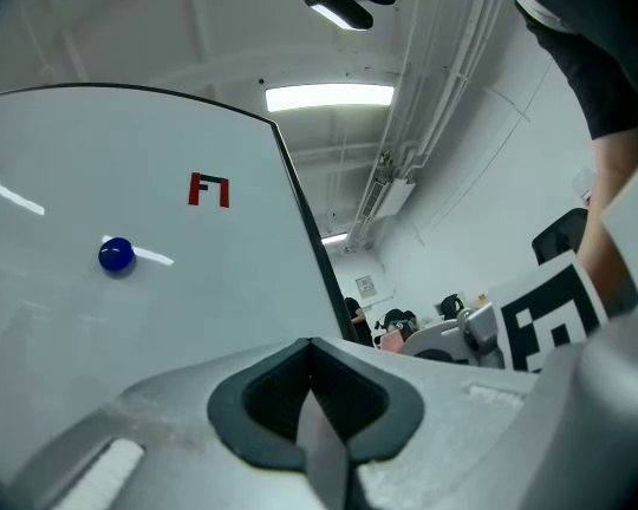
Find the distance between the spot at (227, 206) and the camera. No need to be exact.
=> 7in.
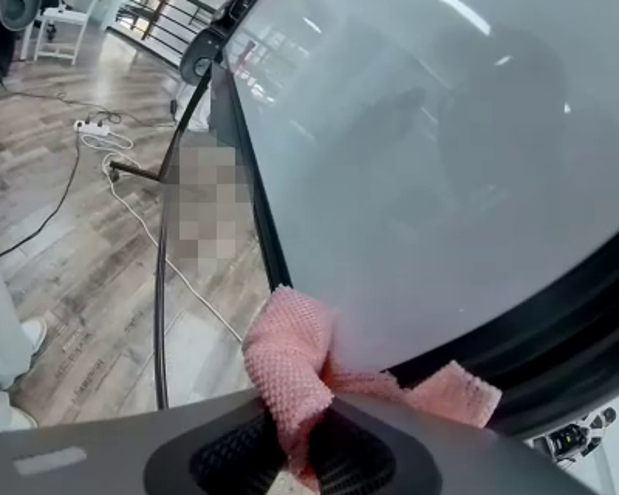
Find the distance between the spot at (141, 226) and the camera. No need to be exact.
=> 40in.
